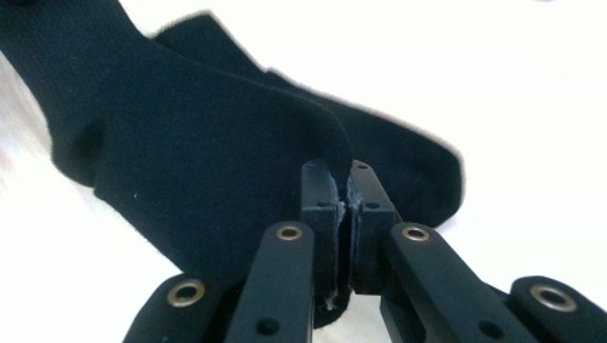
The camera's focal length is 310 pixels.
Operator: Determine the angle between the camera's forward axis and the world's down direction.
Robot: 28°
